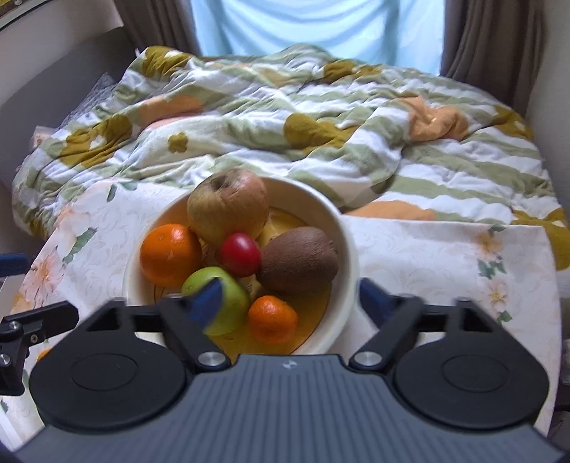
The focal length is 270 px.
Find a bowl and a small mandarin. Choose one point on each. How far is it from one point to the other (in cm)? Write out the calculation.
Bowl: at (347, 228), depth: about 20.6 cm
Small mandarin: at (272, 318), depth: about 16.7 cm
Gap in the image plane: about 8.1 cm
Depth gap = 20.6 - 16.7 = 3.9 cm
Straight-line distance = sqrt(gap in the image plane^2 + depth gap^2) = sqrt(8.1^2 + 3.9^2) = 9.0 cm
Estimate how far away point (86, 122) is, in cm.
77.9
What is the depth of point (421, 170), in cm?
55.8
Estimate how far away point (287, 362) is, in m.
0.056
